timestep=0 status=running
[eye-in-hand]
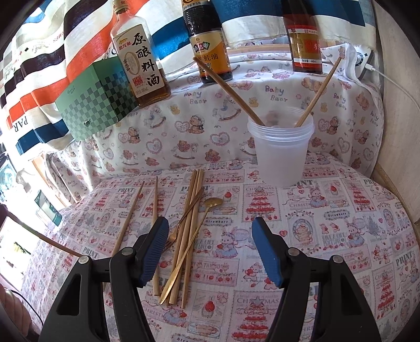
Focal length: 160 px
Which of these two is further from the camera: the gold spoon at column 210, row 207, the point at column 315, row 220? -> The gold spoon at column 210, row 207.
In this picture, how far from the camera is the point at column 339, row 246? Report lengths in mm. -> 137 millimeters.
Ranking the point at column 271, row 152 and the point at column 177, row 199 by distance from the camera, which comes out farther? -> The point at column 177, row 199.
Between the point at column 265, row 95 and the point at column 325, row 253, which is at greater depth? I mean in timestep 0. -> The point at column 265, row 95.
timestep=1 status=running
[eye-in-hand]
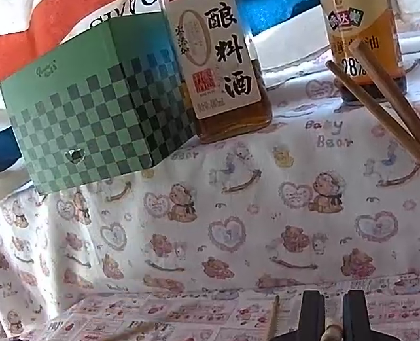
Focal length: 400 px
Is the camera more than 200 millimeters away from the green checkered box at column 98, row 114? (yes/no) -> Yes.
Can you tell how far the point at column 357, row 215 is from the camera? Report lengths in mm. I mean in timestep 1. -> 310 millimeters.
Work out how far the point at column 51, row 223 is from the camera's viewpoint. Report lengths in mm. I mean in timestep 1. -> 456 millimeters.
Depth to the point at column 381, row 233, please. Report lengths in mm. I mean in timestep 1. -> 306 millimeters.
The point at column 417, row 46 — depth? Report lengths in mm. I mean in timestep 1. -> 352 millimeters.
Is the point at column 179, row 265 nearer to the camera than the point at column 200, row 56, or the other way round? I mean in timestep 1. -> The point at column 200, row 56.
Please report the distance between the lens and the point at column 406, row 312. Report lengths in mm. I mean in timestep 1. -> 266 millimeters.
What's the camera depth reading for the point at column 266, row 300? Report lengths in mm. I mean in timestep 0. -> 123 millimeters.
